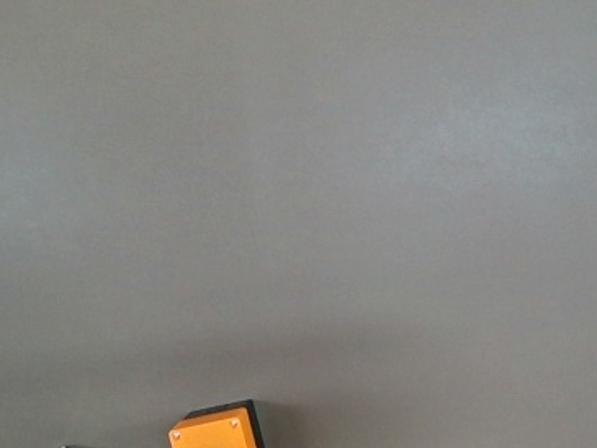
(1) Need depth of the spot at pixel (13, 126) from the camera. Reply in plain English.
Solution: That's 69.7 cm.
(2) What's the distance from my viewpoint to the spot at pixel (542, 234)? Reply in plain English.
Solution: Depth: 61.6 cm.
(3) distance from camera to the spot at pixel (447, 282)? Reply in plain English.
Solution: Around 63.2 cm.
